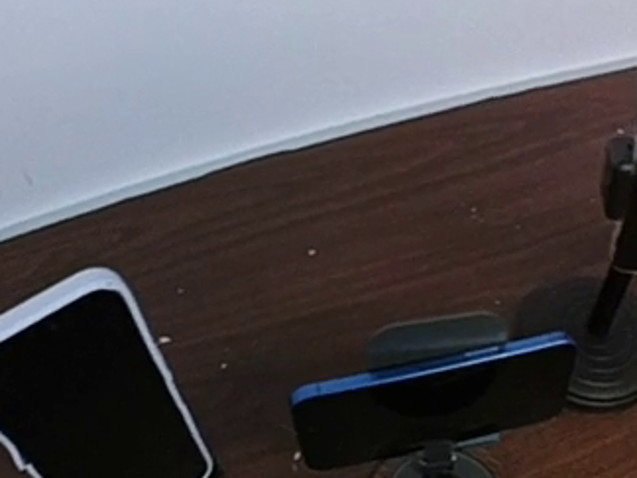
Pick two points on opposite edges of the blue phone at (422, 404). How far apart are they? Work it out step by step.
Real size: about 14.6 cm
Edge pixels: (295, 432), (571, 372)
Size in pixels = sqrt((571 - 295)^2 + (432 - 372)^2) = 282 px
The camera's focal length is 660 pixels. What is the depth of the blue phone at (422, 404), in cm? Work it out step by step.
Distance = focal length * real size / size in pixels = 660 * 14.6 / 282 = 34.2 cm
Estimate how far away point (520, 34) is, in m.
0.67
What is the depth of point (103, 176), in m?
0.60
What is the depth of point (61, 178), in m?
0.59
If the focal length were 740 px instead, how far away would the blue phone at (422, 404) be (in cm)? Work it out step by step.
Distance = focal length * real size / size in pixels = 740 * 14.6 / 282 = 38.3 cm
